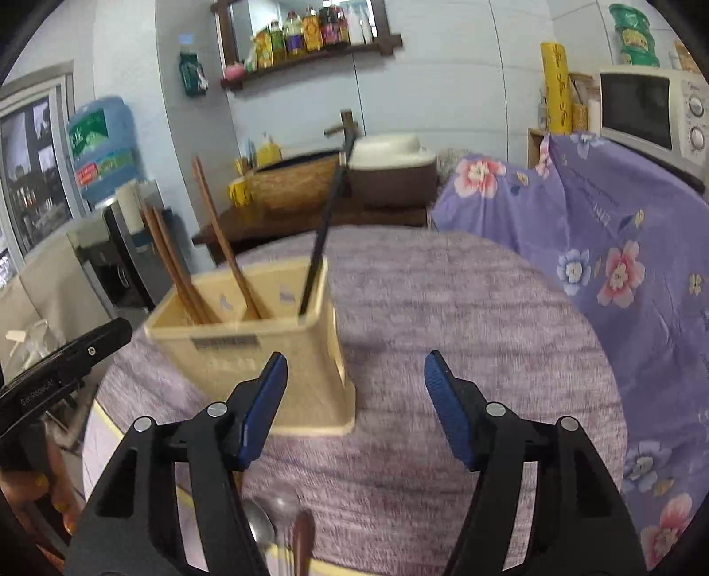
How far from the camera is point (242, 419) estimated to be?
0.07 metres

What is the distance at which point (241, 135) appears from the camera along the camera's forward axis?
1.03 m

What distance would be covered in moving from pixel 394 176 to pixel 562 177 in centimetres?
57.4

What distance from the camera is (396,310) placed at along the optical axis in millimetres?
369

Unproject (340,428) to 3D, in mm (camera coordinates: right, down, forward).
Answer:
(-14, 136, 234)

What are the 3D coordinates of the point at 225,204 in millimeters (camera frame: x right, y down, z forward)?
(-548, -341, 1024)

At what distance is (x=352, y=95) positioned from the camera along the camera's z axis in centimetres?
88.6

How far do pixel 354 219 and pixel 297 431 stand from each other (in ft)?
1.85

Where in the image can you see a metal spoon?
[262, 523]

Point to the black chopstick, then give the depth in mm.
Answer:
(326, 222), 187 mm

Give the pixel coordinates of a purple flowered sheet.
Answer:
[621,248]

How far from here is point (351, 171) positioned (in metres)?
0.64

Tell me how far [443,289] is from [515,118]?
955mm

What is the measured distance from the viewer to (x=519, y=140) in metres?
0.86

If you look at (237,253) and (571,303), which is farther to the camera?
(237,253)

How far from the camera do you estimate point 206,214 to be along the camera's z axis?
2.996ft

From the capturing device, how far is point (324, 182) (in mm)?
740

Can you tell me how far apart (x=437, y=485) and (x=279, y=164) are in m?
1.06

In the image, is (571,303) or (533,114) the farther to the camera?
(533,114)

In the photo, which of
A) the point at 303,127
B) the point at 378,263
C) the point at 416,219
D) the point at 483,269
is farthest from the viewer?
the point at 303,127
